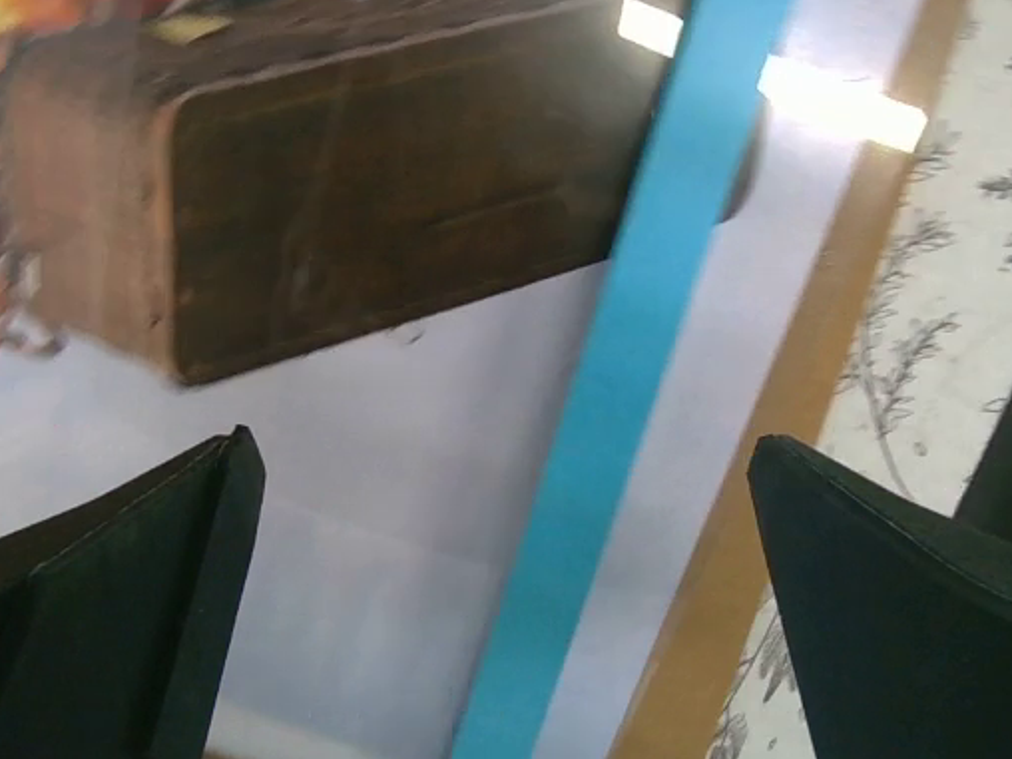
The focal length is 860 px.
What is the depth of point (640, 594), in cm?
23.7
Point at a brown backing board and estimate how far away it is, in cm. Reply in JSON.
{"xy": [676, 676], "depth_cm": 24.2}
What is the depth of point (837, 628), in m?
0.110
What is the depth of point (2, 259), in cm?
22.7
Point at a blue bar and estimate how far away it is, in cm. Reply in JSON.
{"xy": [506, 672], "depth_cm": 21.9}
